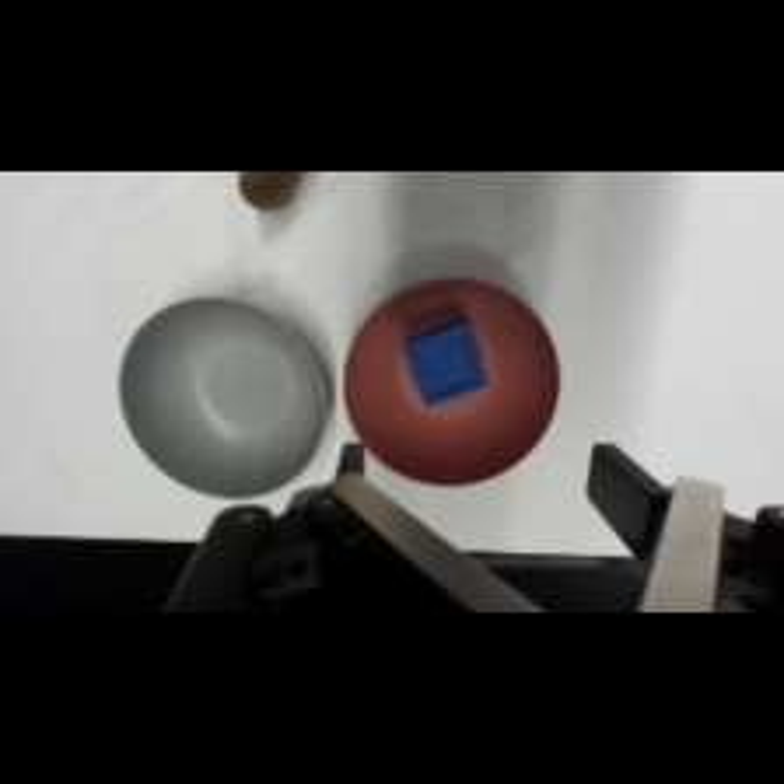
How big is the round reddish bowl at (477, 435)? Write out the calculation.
Physical size ≈ 17.2 cm
Edges: (348, 383), (558, 383)
Size in the image = 558 − 348 = 210 px
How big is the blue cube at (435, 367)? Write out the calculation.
Physical size ≈ 5.5 cm
Edges: (414, 376), (476, 353)
Size in the image = √((476 − 414)² + (376 − 353)²) = 66 px
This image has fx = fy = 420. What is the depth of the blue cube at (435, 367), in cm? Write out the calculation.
Depth = focal length × physical size / size in the image = 420 × 5.5 / 66 = 35.0 cm
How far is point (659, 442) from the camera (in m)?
0.410
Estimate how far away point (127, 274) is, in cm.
38.5
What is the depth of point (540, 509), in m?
0.434
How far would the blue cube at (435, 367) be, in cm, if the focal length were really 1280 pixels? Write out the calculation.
Depth = focal length × physical size / size in the image = 1280 × 5.5 / 66 = 106.7 cm
